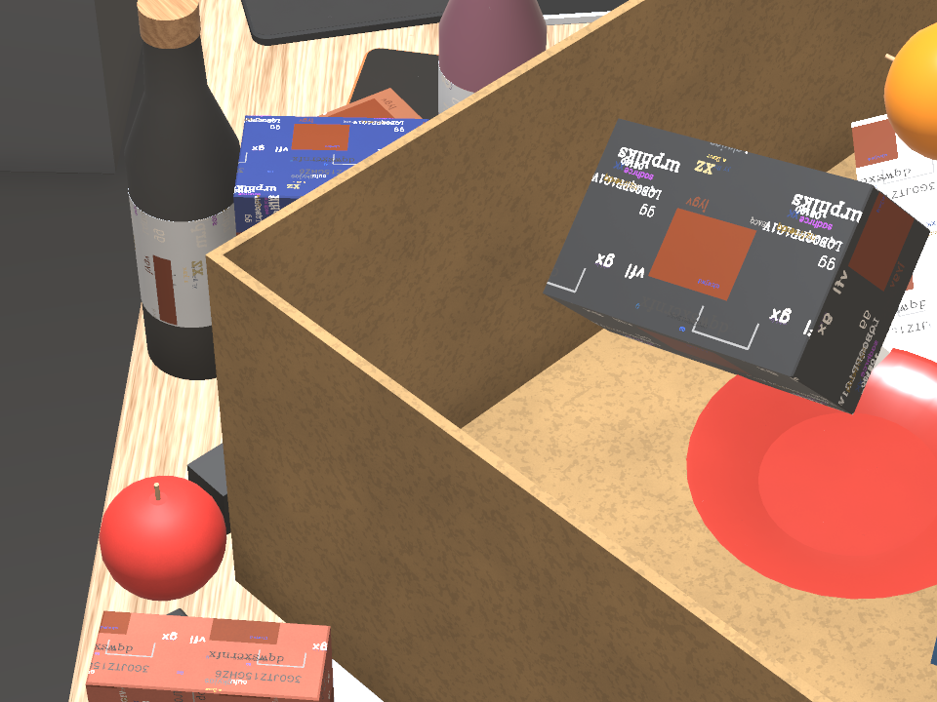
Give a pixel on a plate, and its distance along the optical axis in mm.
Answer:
(825, 482), 1089 mm

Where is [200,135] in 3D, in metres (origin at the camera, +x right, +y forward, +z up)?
(-0.135, 1.173, 0.109)

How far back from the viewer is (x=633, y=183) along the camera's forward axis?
1.120 meters

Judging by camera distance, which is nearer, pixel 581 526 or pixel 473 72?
pixel 581 526

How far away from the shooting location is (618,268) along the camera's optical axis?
111.0 centimetres

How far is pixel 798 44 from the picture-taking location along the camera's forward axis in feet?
4.264

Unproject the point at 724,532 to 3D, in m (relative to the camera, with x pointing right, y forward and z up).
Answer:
(0.117, 1.058, -0.083)

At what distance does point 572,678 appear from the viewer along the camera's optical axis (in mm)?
968

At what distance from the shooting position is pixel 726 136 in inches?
50.95

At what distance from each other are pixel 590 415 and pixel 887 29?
31.1 centimetres

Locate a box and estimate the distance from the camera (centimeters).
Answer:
(739,261), 106.9 centimeters

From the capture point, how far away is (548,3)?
1521 mm

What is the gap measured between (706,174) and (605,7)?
1.462ft

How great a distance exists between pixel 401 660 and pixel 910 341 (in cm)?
32.1

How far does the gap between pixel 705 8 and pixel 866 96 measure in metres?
0.220

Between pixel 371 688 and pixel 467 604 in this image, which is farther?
pixel 371 688

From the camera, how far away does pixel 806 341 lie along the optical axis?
103.4 centimetres

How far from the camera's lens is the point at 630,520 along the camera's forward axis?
120.0 centimetres
